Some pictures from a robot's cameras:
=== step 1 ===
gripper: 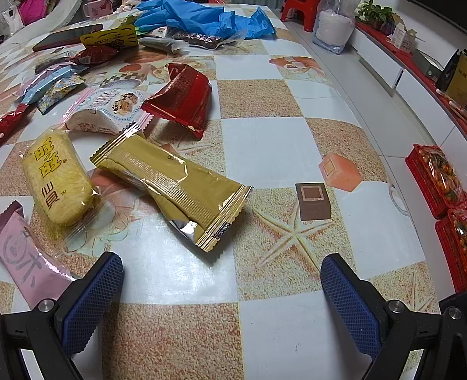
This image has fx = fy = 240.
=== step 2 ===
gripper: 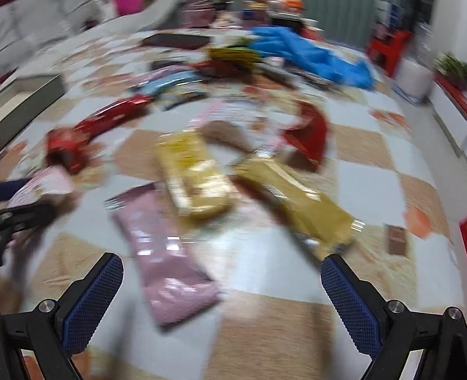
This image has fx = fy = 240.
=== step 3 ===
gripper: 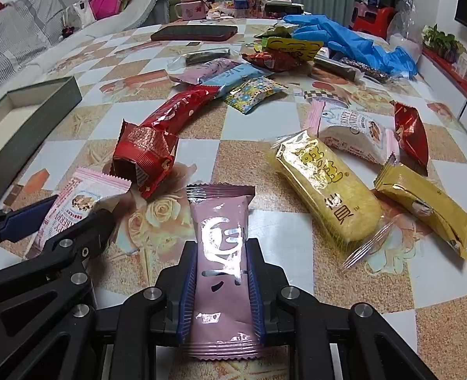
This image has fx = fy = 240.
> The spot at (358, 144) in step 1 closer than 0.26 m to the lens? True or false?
True
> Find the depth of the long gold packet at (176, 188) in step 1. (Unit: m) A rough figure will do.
I'd say 0.12 m.
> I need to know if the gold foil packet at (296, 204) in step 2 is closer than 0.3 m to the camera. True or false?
True
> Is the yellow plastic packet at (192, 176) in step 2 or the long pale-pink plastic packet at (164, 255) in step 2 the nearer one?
The long pale-pink plastic packet, by the look of it.
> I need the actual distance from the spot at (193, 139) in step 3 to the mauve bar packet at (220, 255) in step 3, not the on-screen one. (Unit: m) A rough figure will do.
About 0.11 m apart.
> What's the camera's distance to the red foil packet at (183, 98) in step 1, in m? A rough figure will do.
It's 0.15 m away.
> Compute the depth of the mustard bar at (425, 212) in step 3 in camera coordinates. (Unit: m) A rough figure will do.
Maybe 0.12 m.
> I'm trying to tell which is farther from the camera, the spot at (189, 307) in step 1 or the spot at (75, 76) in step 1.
The spot at (75, 76) in step 1 lies farther out.
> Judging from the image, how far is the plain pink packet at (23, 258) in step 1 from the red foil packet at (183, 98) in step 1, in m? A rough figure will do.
My estimate is 0.14 m.
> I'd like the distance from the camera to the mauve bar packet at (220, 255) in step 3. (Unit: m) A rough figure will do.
The camera is 0.11 m from the mauve bar packet at (220, 255) in step 3.
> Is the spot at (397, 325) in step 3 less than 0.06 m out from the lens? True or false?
False
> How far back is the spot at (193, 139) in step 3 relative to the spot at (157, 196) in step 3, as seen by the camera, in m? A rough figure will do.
by 0.03 m
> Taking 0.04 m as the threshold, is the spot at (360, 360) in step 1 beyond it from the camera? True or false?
True
